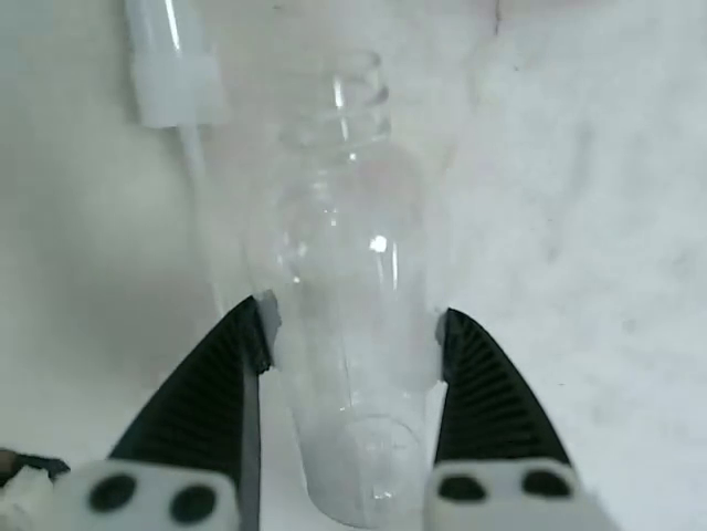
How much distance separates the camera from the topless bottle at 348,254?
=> That's 16.2 cm.
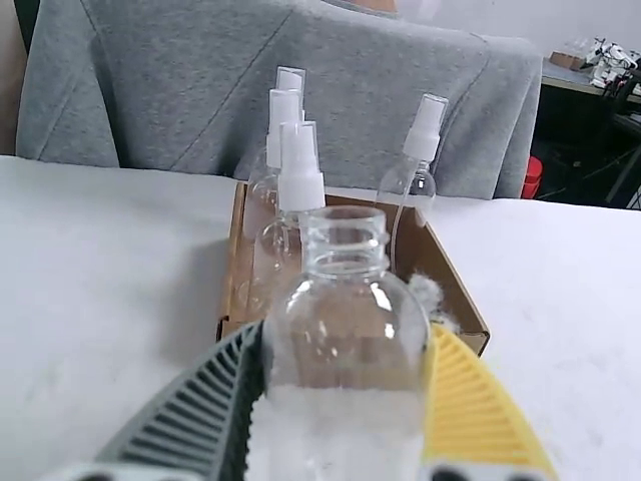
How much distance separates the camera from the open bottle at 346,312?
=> That's 10.7 cm.
